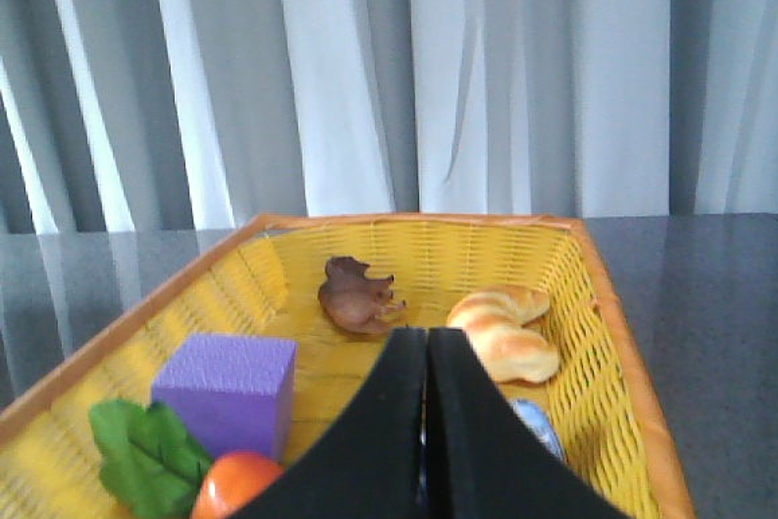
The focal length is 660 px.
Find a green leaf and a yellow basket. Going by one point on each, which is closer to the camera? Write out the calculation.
Green leaf: at (153, 465), depth: about 30.3 cm
Yellow basket: at (255, 284), depth: about 53.0 cm
Compare the depths: 30.3 < 53.0
Closer to the camera: green leaf
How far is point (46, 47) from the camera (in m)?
0.76
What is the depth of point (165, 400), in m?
0.32
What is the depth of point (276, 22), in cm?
72.6
